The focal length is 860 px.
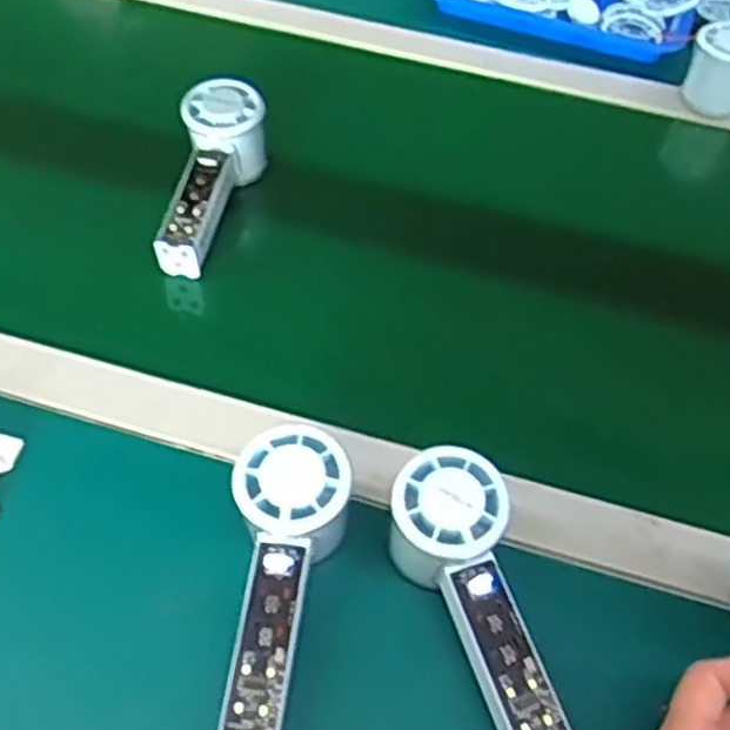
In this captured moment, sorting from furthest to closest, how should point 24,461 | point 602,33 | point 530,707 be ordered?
point 602,33 > point 24,461 > point 530,707

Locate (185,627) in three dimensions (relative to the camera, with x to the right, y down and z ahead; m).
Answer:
(-0.090, 0.132, 0.439)

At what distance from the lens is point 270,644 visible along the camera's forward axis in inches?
15.81

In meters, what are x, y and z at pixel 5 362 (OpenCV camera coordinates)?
(-0.220, -0.002, 0.534)

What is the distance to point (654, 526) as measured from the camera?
1.603 ft

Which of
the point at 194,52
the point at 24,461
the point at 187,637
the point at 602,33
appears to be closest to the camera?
the point at 187,637

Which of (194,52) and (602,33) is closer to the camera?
(602,33)

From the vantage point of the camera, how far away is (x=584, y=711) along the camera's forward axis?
396 millimetres

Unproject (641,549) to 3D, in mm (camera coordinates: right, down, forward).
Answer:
(156, 104, 480)

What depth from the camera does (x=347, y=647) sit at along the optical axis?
0.442 metres

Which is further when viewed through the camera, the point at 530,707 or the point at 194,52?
the point at 194,52

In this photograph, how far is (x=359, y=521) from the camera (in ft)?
1.557

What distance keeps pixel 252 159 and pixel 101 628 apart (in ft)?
1.161

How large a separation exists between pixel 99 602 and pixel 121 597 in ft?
0.037

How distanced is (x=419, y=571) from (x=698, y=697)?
0.148 meters

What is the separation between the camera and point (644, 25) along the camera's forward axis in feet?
2.616

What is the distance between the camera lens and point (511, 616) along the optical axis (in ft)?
1.348

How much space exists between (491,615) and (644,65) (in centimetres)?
55.4

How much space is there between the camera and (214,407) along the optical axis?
51.6 centimetres

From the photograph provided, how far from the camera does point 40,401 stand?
1.704 feet

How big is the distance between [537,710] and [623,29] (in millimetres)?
650

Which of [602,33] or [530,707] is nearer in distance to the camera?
[530,707]

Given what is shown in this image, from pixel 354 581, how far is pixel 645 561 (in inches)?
6.43
